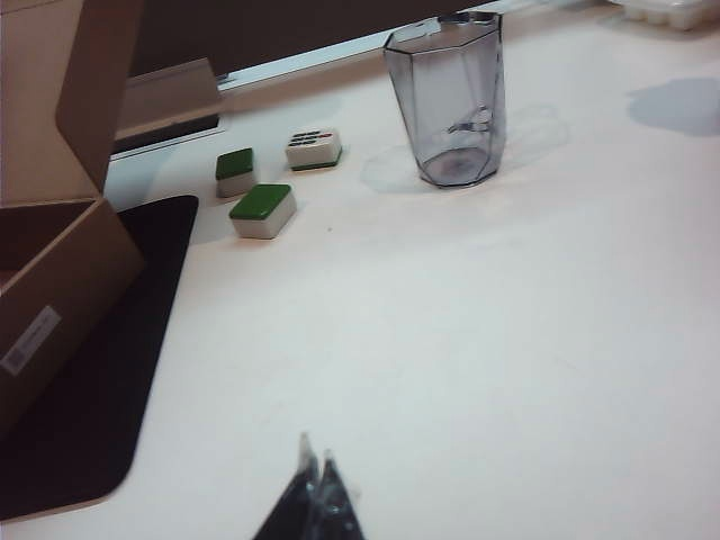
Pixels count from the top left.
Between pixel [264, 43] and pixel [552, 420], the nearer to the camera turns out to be pixel [552, 420].
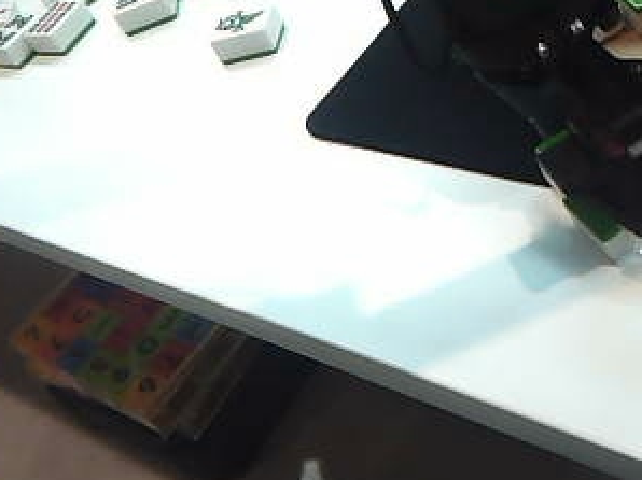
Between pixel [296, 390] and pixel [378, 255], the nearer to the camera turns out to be pixel [378, 255].
